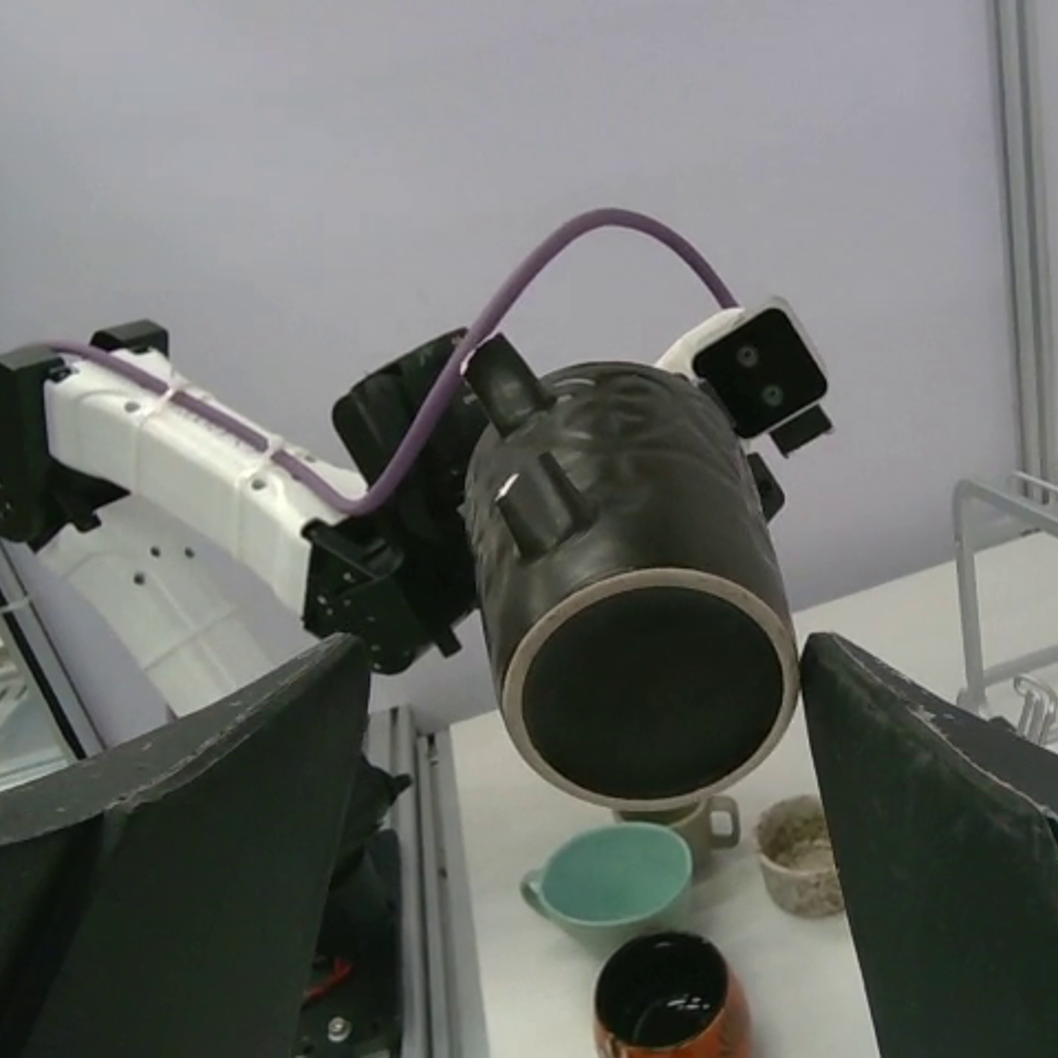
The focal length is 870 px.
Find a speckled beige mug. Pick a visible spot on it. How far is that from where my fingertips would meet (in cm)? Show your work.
Where the fingertips would meet: at (584, 654), depth ≈ 14.9 cm
Speckled beige mug: at (794, 838), depth ≈ 57.9 cm
Ahead = object depth − fingertip depth = 57.9 − 14.9 = 43.0 cm
Right of the fingertips ≈ 13.1 cm
Down from the fingertips ≈ 18.3 cm
Distance = √(ahead² + right² + down²) = √(43.0² + 13.1² + 18.3²) = 48.5 cm
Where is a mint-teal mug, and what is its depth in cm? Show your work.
Pixel: (613, 887)
Edges: (537, 910), (690, 860)
Size in the image = √((690 − 537)² + (910 − 860)²) = 161 px
Actual size ≈ 9.6 cm
Distance from the camera = focal length × actual size ÷ size in the image = 870 × 9.6 ÷ 161 = 51.9 cm
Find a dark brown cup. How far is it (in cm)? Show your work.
Pixel: (673, 1001)
Edges: (596, 995), (743, 995)
Size in the image = 743 − 596 = 147 px
Actual size ≈ 7.7 cm
Distance from the camera = focal length × actual size ÷ size in the image = 870 × 7.7 ÷ 147 = 45.6 cm
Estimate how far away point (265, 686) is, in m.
0.116
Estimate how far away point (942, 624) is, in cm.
79.9
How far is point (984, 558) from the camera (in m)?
0.895
